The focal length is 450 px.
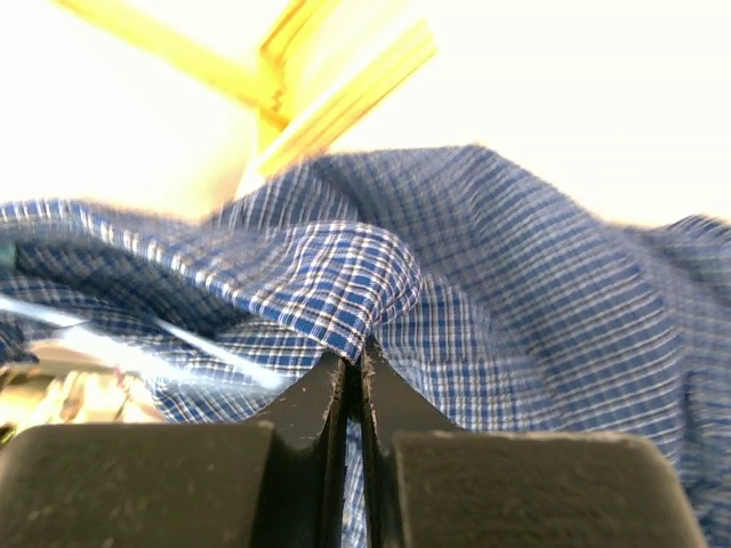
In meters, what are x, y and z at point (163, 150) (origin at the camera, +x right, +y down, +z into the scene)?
(-0.326, -0.207, 0.719)

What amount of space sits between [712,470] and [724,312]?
76 mm

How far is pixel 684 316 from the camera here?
217mm

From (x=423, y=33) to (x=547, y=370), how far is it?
354 mm

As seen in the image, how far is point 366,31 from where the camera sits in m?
0.552

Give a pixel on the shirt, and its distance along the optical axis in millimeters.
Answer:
[514, 263], 241 millimeters

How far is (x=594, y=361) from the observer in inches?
8.34

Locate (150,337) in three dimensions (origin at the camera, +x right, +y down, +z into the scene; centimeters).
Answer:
(-8.4, 2.3, 17.3)

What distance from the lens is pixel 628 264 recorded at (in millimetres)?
223

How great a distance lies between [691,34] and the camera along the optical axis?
284 millimetres

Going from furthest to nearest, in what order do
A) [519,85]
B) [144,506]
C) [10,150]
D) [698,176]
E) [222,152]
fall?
[222,152] > [10,150] > [519,85] > [698,176] > [144,506]

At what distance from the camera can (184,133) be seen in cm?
72.6

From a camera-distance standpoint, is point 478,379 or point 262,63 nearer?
point 478,379

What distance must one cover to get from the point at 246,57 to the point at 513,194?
0.637 meters

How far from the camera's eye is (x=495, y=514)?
0.030 metres

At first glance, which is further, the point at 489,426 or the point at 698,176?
the point at 698,176

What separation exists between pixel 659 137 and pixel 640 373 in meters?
0.169

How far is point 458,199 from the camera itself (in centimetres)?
25.5
